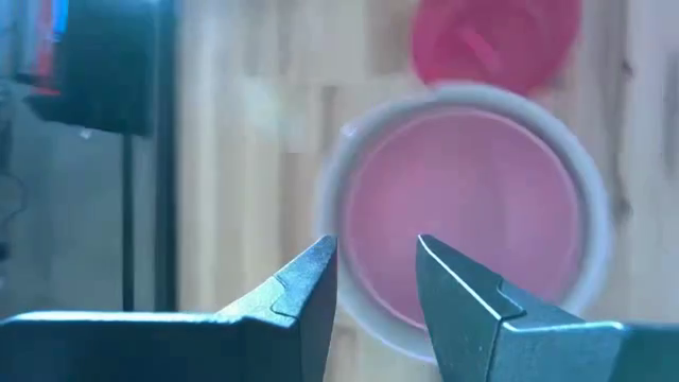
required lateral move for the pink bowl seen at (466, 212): right
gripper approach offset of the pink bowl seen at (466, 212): 5.0 inches
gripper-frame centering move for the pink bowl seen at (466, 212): 3.0 inches to the right, 1.6 inches down
